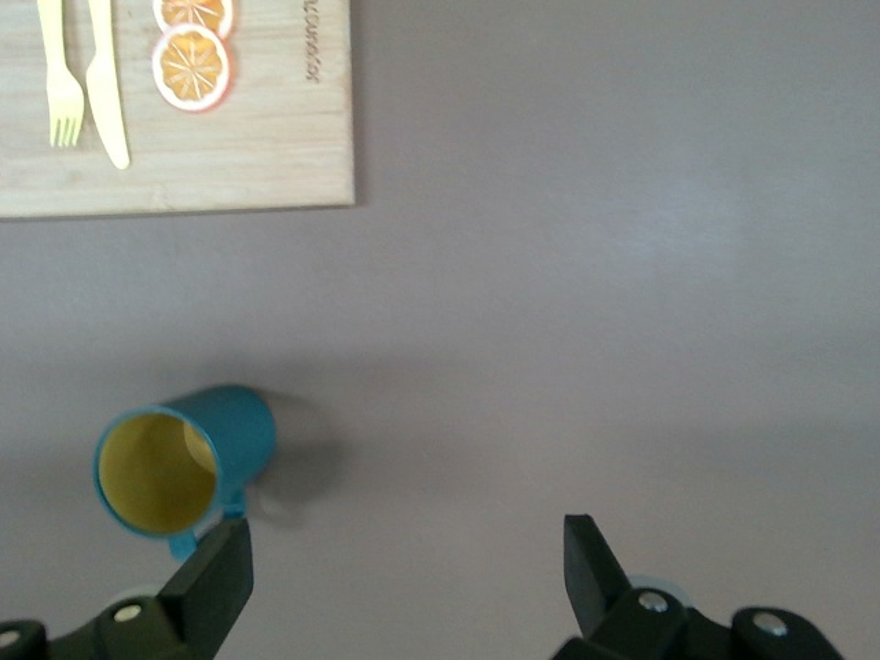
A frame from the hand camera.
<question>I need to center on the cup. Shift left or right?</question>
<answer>left</answer>
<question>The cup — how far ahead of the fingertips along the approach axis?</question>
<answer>approximately 22.4 cm</answer>
